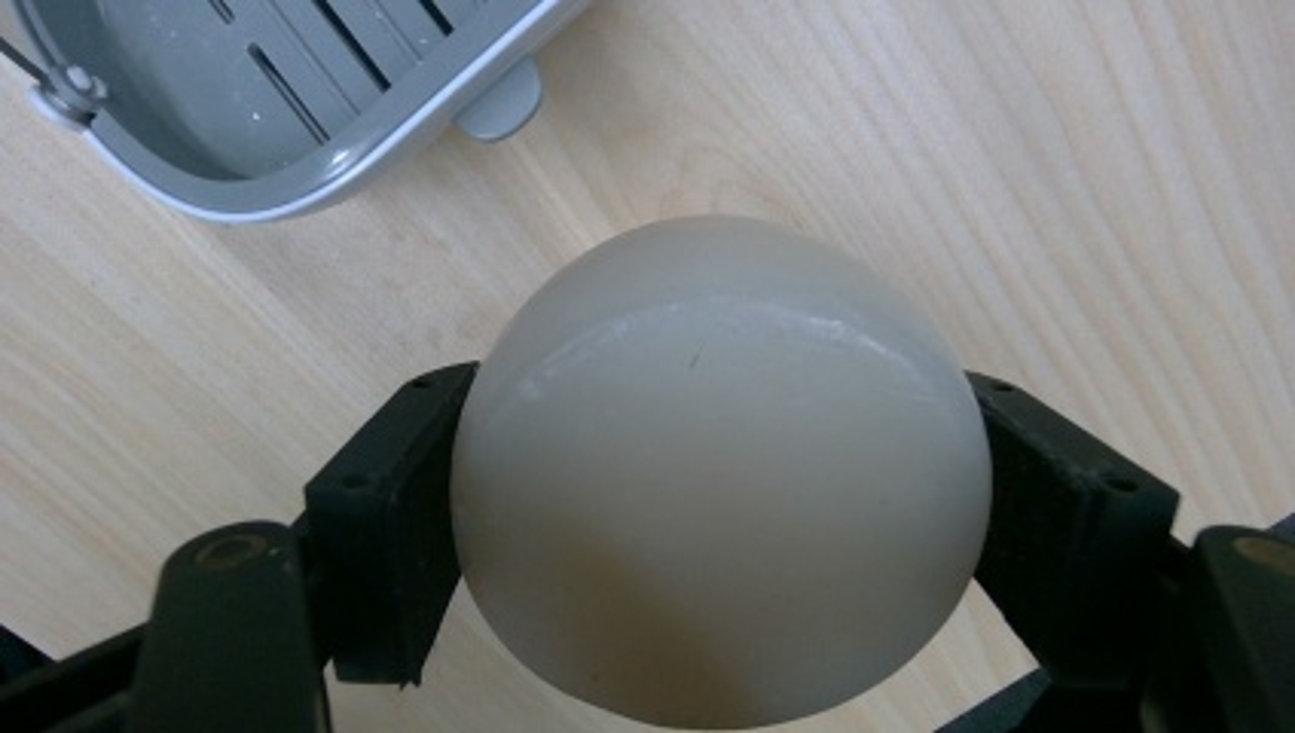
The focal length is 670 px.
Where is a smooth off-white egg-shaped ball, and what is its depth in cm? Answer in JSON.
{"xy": [722, 450], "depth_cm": 7.1}
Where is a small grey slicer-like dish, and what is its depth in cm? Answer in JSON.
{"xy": [248, 102], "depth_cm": 13.4}
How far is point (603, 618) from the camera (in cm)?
8.0
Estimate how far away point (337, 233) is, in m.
0.177
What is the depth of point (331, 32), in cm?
13.2
